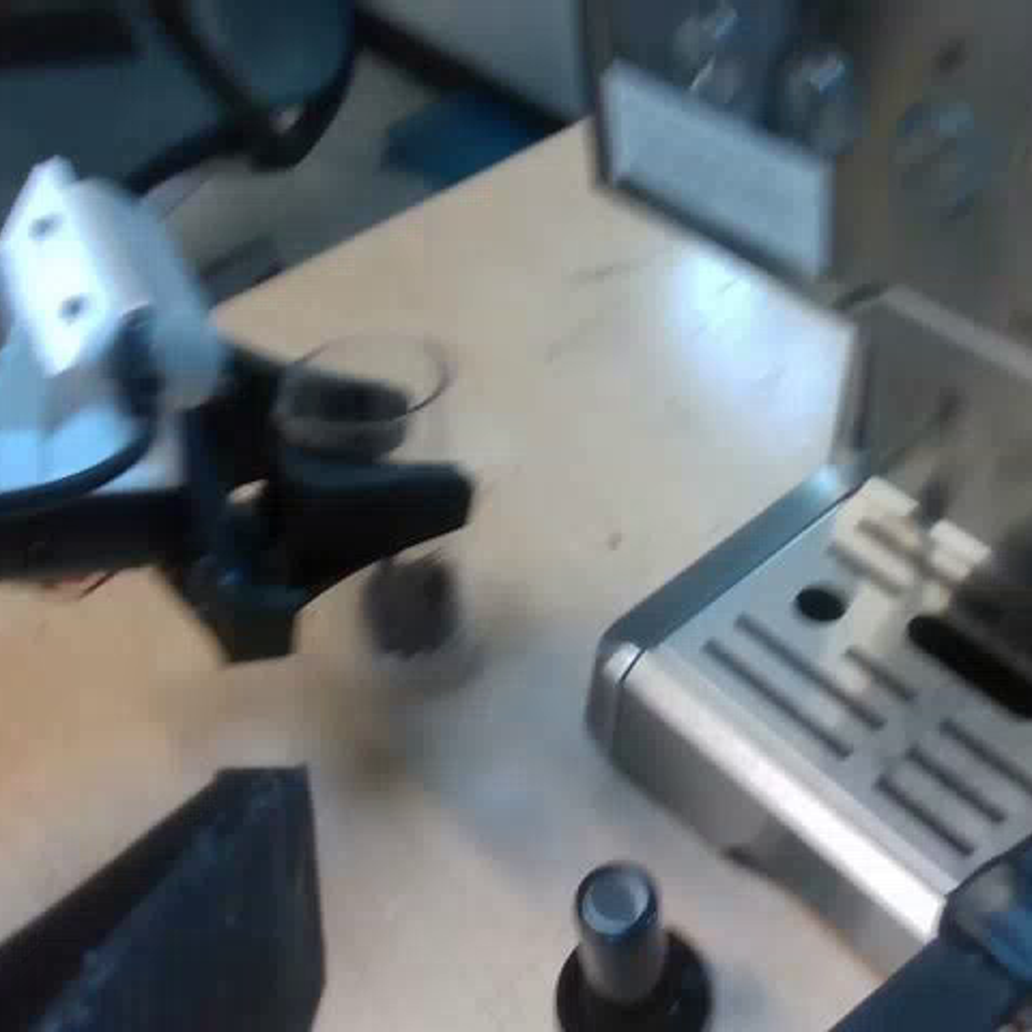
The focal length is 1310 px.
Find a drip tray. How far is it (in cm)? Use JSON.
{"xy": [852, 740], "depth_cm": 42.5}
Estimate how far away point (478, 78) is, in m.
2.323
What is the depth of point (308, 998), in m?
0.104
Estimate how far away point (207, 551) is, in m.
0.372
